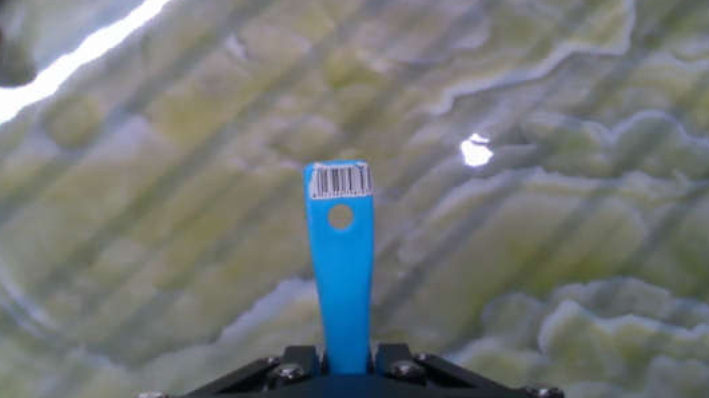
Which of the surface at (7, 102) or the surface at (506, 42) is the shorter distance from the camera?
The surface at (7, 102).
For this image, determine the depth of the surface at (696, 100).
~34.6 cm.
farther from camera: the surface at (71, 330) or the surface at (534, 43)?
The surface at (534, 43).
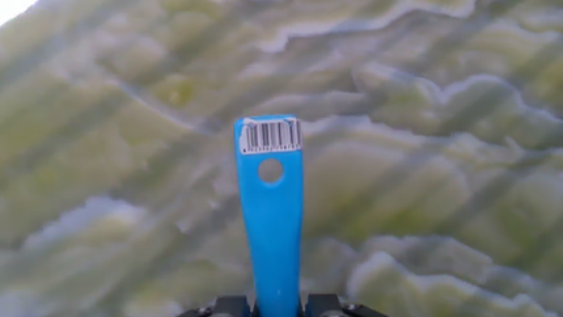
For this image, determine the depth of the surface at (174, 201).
~30.5 cm.
